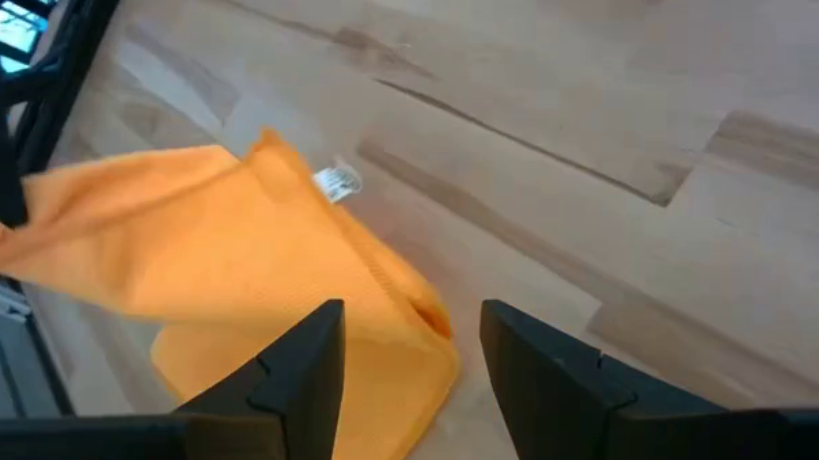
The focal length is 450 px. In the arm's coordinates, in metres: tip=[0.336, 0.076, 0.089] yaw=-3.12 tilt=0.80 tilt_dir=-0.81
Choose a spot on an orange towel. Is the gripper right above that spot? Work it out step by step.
Orange towel: pixel (192, 238)
Spot straight below the gripper: (541, 324)
Error right in the image ≈ -0.125 m
Error up in the image ≈ 0.039 m
Image right, in the arm's axes = (cos(yaw), sin(yaw)) = (cos(-3.12), sin(-3.12)) = (-1.000, -0.022)
Image up, in the arm's axes = (-sin(yaw), cos(yaw)) = (0.022, -1.000)
Move = error right · image right + error up · image up = -0.125 · (-1.000, -0.022) + 0.039 · (0.022, -1.000) = (0.126, -0.036) m
Goal = tip + move = (0.336, 0.076) + (0.126, -0.036) = (0.462, 0.040) m
Distance to move = √(0.126² + (-0.036)²) = 0.131 m
Lined up (within 0.02 m)? 0.131 ≥ 0.02, so no
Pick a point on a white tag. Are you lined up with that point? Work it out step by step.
White tag: pixel (337, 178)
Spot straight below the gripper: (541, 324)
Error right in the image ≈ -0.112 m
Error up in the image ≈ 0.087 m
Image right, in the arm's axes = (cos(yaw), sin(yaw)) = (cos(-3.12), sin(-3.12)) = (-1.000, -0.022)
Image up, in the arm's axes = (-sin(yaw), cos(yaw)) = (0.022, -1.000)
Move = error right · image right + error up · image up = -0.112 · (-1.000, -0.022) + 0.087 · (0.022, -1.000) = (0.114, -0.085) m
Goal = tip + move = (0.336, 0.076) + (0.114, -0.085) = (0.450, -0.009) m
Distance to move = √(0.114² + (-0.085)²) = 0.142 m
Lined up (within 0.02 m)? 0.142 ≥ 0.02, so no
